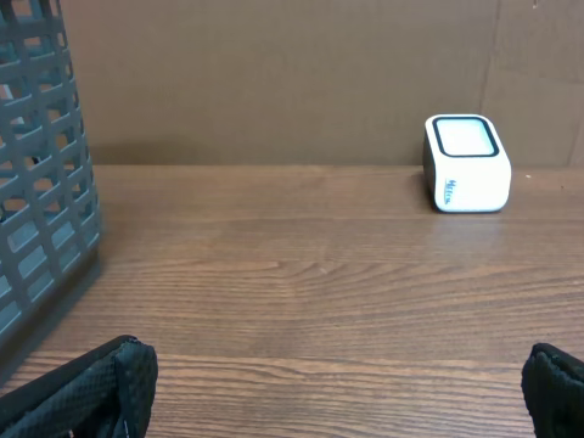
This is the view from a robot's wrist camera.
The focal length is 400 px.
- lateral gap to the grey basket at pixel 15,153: left 214 millimeters
